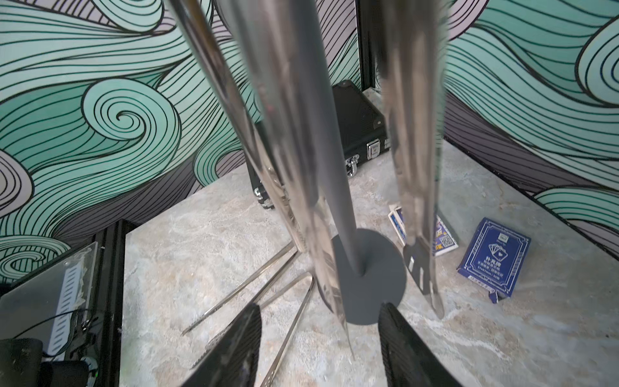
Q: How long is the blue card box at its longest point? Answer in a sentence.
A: Physically, the blue card box is about 0.097 m in length.
